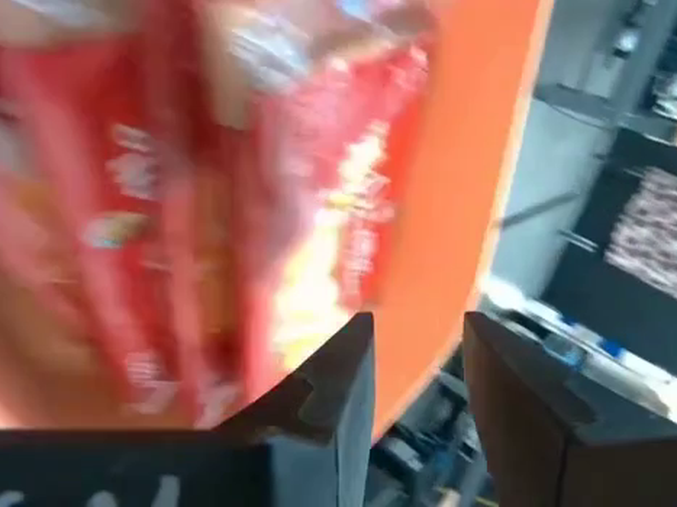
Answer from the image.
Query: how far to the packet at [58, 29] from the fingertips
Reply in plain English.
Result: From the end effector fingertips to the packet at [58, 29] it is 104 mm.
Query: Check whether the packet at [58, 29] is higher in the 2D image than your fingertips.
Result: Yes.
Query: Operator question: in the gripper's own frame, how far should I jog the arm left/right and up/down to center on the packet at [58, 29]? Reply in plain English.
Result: To line the gripper up with the packet at [58, 29] in its own frame, it should move 80 mm left and 65 mm up.
